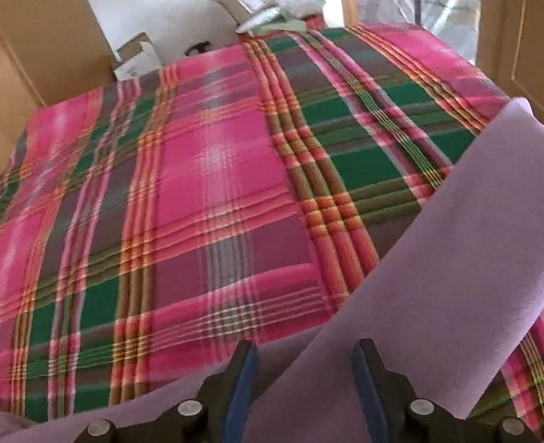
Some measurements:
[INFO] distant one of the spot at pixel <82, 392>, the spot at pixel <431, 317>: The spot at pixel <82, 392>
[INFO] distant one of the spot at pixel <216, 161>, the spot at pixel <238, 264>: The spot at pixel <216, 161>
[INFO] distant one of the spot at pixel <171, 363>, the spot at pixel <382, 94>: The spot at pixel <382, 94>
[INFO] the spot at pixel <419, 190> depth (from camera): 17.4 centimeters
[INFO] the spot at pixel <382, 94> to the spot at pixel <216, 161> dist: 15.4 centimeters
